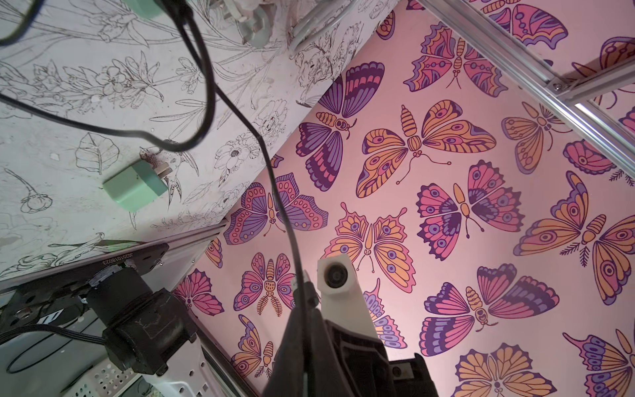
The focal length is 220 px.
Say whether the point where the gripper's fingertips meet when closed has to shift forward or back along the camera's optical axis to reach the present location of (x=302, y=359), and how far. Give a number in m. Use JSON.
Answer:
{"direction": "back", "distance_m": 0.032}

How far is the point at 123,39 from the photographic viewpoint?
16.0 cm

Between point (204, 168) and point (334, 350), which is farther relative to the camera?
point (204, 168)

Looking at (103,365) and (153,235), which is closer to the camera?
(153,235)

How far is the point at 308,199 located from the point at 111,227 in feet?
1.309

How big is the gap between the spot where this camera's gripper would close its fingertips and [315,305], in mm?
7

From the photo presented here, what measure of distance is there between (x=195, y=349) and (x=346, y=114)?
54.0cm

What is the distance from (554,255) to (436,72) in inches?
18.36

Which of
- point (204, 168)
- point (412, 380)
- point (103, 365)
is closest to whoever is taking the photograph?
point (412, 380)

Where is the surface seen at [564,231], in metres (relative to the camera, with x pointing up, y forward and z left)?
(-0.075, 0.489, -0.566)

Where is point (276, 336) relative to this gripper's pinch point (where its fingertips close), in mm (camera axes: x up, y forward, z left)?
(6, -21, 10)

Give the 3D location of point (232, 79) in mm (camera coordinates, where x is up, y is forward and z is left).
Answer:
(133, 273, 91)

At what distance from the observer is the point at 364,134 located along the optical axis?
56.4 centimetres

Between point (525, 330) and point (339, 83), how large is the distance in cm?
69.9

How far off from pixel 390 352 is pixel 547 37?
71.5cm

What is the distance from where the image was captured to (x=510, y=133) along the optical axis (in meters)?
0.505

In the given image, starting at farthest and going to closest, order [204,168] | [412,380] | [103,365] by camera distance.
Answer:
[103,365]
[204,168]
[412,380]

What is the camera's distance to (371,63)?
1.831 feet

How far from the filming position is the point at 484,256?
51.8 cm

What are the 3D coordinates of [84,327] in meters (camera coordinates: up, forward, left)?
(-0.216, 0.386, 0.387)

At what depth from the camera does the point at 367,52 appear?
0.560m

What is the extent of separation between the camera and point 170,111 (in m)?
0.234

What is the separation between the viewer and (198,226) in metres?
0.498

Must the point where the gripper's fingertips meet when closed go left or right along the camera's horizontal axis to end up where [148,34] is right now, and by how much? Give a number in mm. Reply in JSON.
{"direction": "left", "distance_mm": 122}

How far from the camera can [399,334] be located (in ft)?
1.825

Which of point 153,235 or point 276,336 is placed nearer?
point 276,336

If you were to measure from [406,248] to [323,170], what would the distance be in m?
0.276
